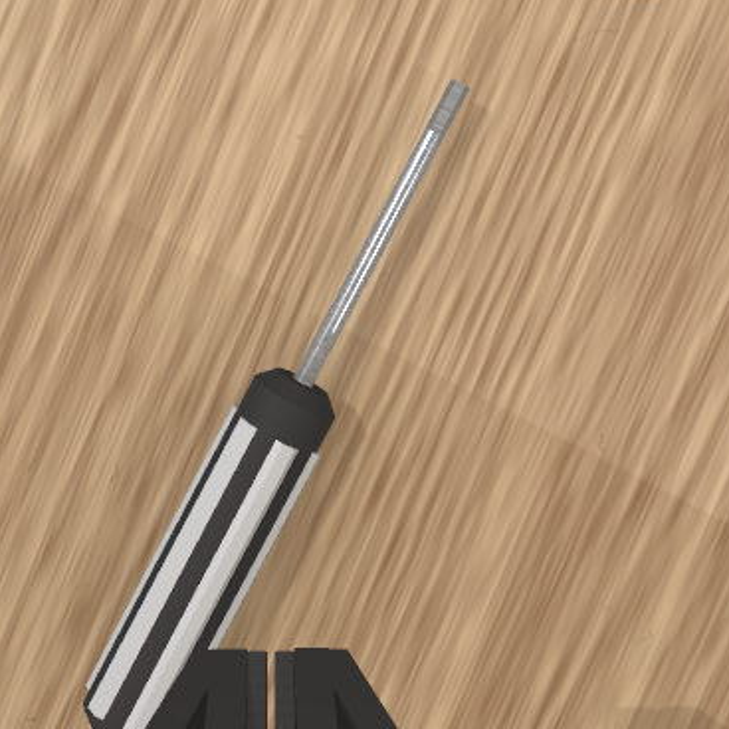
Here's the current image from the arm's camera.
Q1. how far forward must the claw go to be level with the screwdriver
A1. For the fingertips to be even with the screwdriver, the arm must advance 8.9 centimeters.

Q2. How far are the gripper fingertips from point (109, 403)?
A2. The Euclidean distance from the gripper fingertips to point (109, 403) is 11.8 centimeters.

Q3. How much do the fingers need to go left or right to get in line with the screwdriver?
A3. The side offset from the fingertips to the screwdriver works out to 0.5 centimeters left.

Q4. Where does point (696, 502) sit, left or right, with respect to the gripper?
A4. Point (696, 502) lies to the gripper's right.

